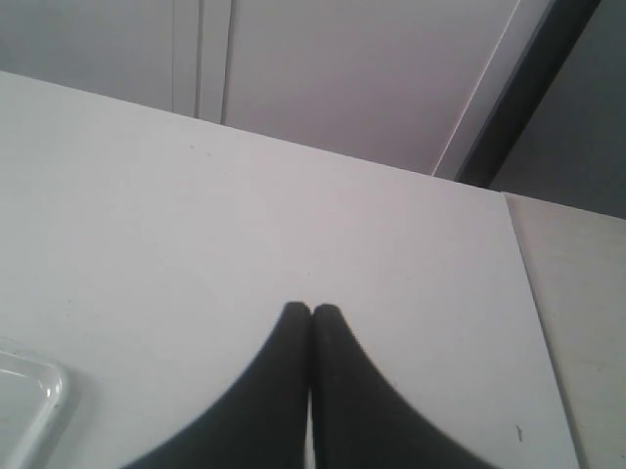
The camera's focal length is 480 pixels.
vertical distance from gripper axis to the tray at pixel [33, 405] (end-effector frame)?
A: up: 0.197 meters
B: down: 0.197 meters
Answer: B
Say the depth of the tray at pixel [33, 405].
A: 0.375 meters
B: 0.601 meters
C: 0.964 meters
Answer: A
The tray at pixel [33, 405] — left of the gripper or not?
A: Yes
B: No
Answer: A
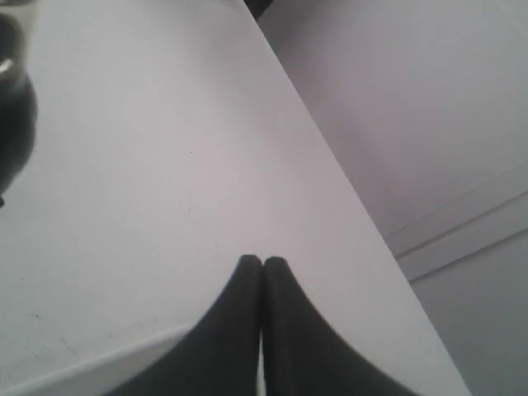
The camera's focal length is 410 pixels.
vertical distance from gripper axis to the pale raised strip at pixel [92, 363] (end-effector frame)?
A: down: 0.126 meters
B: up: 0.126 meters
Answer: A
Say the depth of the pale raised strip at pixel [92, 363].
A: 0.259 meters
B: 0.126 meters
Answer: A
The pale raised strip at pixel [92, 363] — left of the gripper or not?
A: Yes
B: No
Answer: A
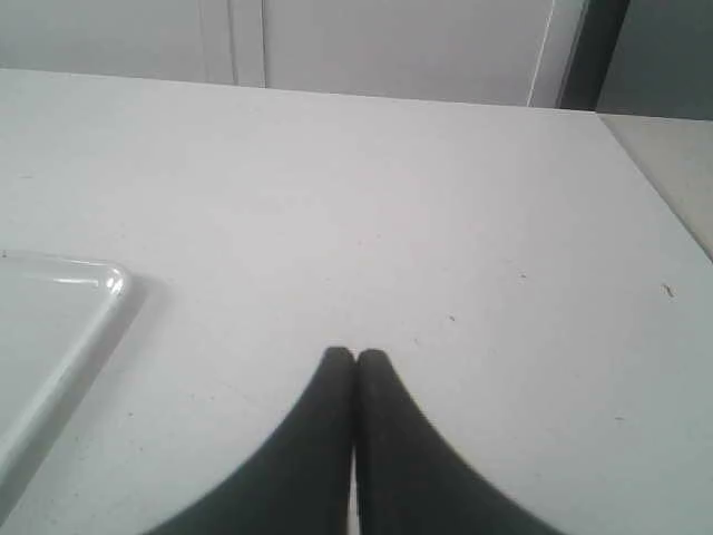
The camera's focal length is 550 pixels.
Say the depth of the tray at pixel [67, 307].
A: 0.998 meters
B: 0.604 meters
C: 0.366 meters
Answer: C
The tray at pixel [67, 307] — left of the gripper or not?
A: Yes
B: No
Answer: A
